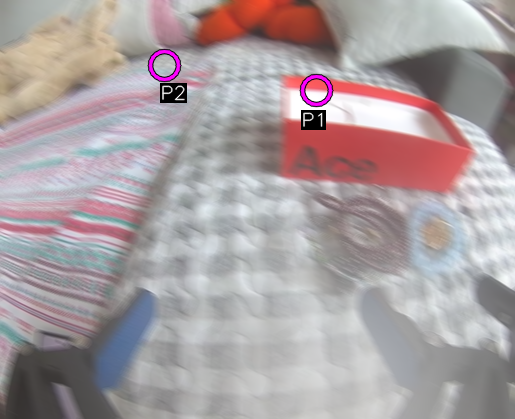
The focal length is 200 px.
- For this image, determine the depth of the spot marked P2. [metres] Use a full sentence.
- The spot marked P2 sits 0.523 m from the camera.
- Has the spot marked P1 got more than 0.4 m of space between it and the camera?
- nope
